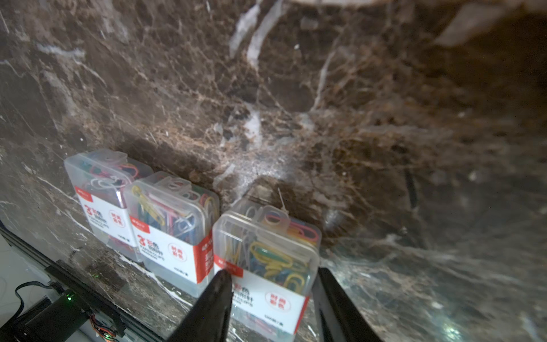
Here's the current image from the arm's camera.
Q1. What's the distance to pixel column 150, row 317 from the camera position? Measure in cm.
A1. Depth: 27.3 cm.

Q2. Guess how far pixel column 278, row 200 is from the lens. Measure in cm.
A2. Close to 10.0 cm.

Q3. Report the depth difference of pixel column 133, row 231 with respect to pixel column 306, row 182. Measure in cm.
A3. Pixel column 133, row 231 is 3.5 cm farther back.

